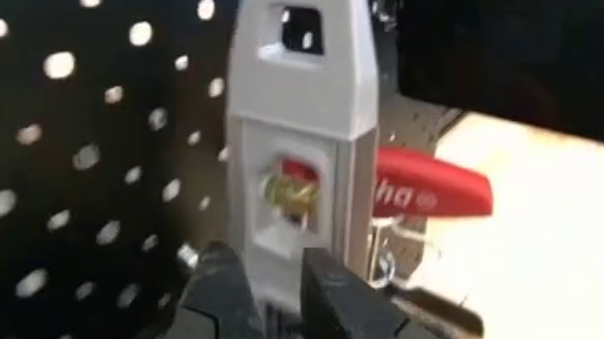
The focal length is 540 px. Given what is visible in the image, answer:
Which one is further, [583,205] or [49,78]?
[583,205]

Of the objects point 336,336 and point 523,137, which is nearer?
point 336,336

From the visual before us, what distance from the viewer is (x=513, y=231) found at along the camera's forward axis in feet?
1.574

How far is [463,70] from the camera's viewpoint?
0.708 ft

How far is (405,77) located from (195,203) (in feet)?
0.367

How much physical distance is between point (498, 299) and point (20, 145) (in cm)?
37.5

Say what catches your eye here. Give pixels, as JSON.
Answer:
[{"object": "vial window", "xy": [290, 191]}, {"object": "blue-grey level", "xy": [300, 73]}]

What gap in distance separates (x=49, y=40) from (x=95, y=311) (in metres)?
0.078

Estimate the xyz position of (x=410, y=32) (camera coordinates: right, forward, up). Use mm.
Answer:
(44, 224, 56)

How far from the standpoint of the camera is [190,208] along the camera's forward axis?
0.567 feet

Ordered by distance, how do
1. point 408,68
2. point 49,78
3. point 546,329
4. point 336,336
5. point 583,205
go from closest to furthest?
point 336,336, point 49,78, point 408,68, point 546,329, point 583,205

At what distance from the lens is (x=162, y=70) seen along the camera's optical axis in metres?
0.148

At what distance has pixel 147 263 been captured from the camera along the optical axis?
16.4 centimetres

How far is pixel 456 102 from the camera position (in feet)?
0.734

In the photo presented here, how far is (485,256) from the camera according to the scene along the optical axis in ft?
1.488

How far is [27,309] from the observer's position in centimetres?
13.3

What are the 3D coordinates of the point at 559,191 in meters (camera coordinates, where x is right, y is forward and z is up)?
(0.244, 0.526, -0.022)
